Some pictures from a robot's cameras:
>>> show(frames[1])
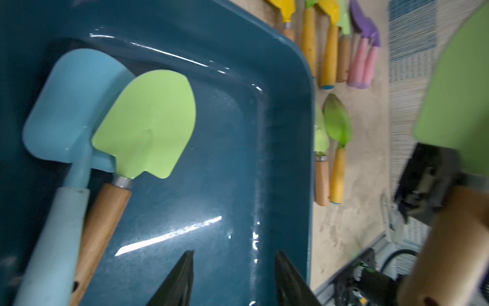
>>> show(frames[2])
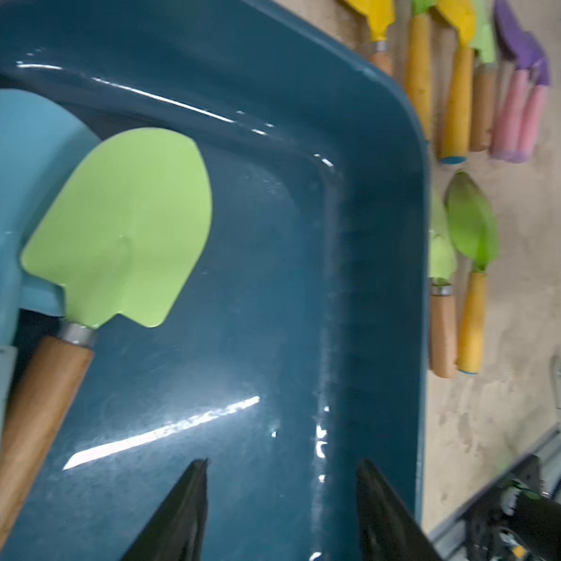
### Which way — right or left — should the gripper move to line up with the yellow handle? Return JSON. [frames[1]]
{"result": "right"}

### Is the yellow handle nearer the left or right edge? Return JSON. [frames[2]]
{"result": "right"}

